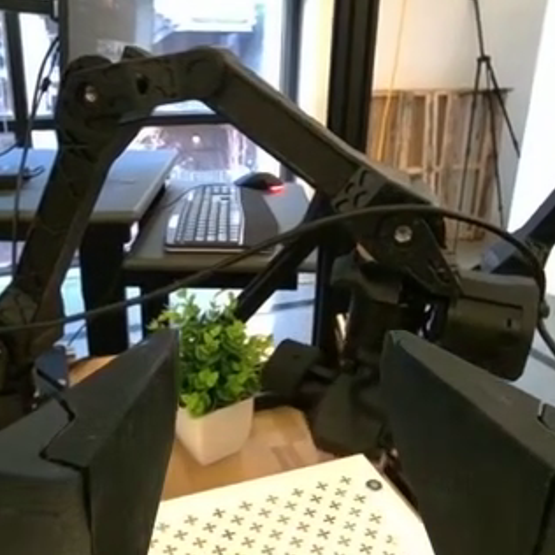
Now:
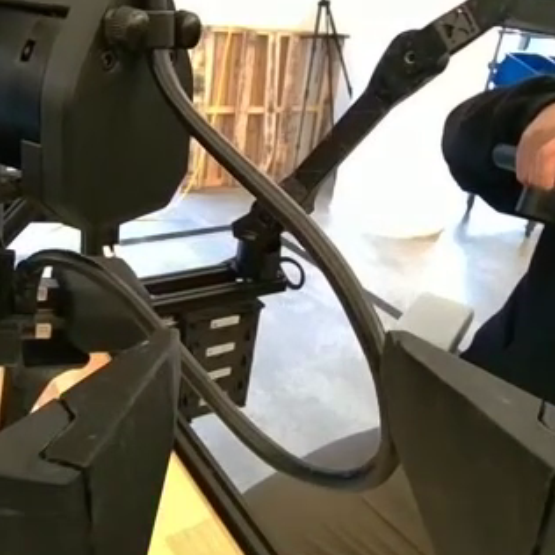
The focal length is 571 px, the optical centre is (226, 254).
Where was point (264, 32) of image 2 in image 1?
[421, 93]
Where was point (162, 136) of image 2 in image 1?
moved
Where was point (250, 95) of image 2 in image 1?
[407, 156]
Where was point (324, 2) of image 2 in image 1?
[483, 58]
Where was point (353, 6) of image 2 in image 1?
[516, 58]
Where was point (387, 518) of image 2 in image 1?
out of view
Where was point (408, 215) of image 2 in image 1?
out of view
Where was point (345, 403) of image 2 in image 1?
hidden
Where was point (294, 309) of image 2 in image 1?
hidden
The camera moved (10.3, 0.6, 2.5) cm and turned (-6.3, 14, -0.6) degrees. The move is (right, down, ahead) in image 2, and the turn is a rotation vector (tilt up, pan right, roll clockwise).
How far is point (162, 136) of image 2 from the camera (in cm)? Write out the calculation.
Same point in image 1: it moved, so can't triangulate
Estimated depth ≈ 18.0 cm
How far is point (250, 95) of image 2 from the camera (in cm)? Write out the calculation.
Same point in image 1: (407, 156)
Lens distortion: small
Corrected for the turn = (407, 156) rotated by (6.3, -14, 0.6) degrees = (266, 97)
Parallax in x = 266 − 250 = 16 px
Pixels from centre = 266 − 226 = 40 px
Depth = (focal length × move right − pixels from centre × move ahead) / parallax = (571 × 10.3 − 40 × 2.5) / 16 = (5881.3 − 100) / 16 = 5781.3 / 16 = 361.3 cm
